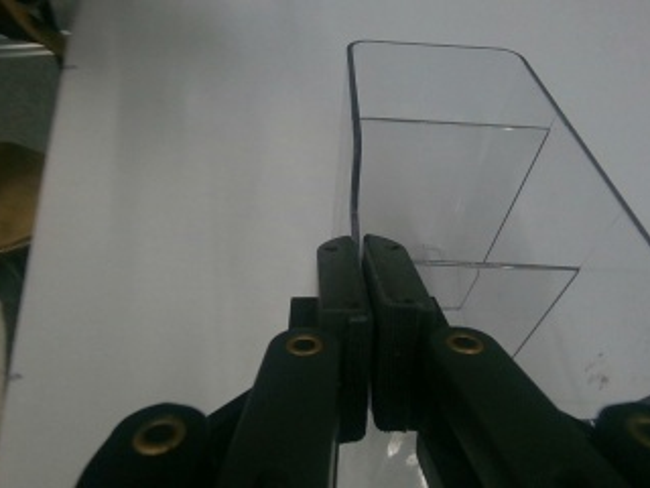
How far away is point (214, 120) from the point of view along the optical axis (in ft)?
0.90

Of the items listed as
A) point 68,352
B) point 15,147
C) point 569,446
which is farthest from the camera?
point 15,147

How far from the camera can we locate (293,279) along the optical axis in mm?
233

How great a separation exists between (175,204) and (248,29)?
0.470ft

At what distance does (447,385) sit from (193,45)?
11.87 inches

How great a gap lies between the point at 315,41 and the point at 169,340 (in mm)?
219

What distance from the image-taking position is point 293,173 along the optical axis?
0.26 metres

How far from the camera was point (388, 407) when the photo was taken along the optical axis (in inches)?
3.01

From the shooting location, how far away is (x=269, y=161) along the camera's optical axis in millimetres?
262

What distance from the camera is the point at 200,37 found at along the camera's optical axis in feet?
0.99

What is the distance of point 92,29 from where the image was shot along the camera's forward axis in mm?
300

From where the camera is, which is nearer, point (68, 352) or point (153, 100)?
point (68, 352)

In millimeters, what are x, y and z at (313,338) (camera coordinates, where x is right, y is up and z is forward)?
(-2, -14, 67)

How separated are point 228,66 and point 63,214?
0.460 feet

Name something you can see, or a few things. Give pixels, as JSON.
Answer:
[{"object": "box", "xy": [539, 204]}]

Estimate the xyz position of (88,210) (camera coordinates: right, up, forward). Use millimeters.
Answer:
(-133, 19, 244)

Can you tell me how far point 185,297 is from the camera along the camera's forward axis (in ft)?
0.74

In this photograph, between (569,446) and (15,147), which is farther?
(15,147)
